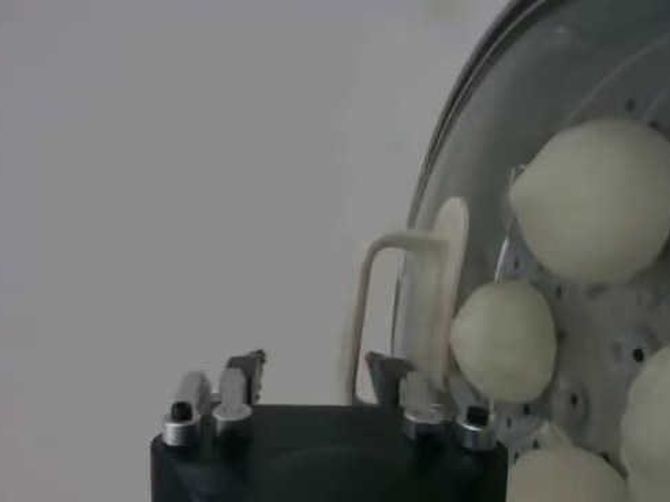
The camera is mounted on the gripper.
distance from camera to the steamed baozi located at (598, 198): 189 mm.
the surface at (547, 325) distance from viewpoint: 278 mm.
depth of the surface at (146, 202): 544 mm.
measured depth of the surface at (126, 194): 541 mm.
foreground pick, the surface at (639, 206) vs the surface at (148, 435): The surface at (639, 206).
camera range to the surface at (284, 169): 556 mm.
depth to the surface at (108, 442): 538 mm.
